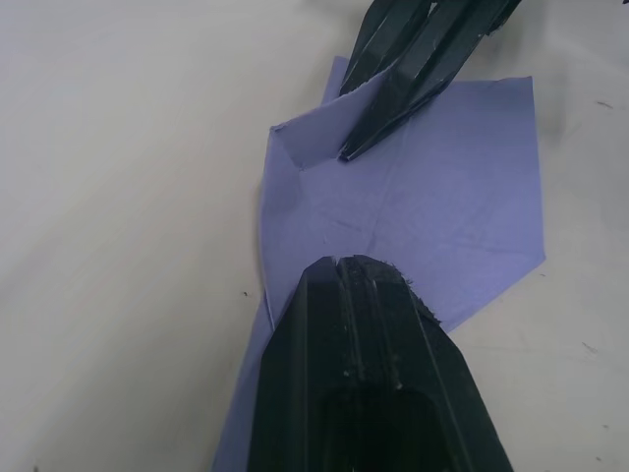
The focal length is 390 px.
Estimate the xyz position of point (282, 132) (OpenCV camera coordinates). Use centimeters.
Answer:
(-0.9, -3.0, 11.3)

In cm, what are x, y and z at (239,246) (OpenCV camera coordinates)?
(-2.0, 0.3, 10.4)

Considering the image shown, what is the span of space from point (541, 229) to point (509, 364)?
42 millimetres

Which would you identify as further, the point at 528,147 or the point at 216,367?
the point at 528,147

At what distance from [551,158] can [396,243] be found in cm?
6.6

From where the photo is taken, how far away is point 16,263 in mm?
104

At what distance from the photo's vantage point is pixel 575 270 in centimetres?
10.7

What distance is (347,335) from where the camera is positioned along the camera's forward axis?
6.2 centimetres

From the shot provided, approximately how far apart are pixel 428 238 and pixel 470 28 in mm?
61

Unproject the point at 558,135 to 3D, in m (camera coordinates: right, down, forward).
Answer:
(0.085, -0.035, 0.133)

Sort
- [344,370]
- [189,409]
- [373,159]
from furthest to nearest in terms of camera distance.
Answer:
1. [373,159]
2. [189,409]
3. [344,370]

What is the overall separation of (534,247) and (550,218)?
13 millimetres

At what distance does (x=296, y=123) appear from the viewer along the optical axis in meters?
0.11

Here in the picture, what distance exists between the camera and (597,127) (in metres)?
0.14

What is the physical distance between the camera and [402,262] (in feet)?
0.34

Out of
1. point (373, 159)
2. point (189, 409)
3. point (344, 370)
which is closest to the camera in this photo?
point (344, 370)

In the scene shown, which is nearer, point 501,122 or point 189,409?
point 189,409

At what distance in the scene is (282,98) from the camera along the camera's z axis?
13.7 centimetres

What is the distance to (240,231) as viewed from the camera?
0.11 m

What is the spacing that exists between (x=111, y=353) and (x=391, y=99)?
10.0 cm

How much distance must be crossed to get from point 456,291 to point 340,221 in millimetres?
36

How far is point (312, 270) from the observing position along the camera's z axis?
3.09 inches
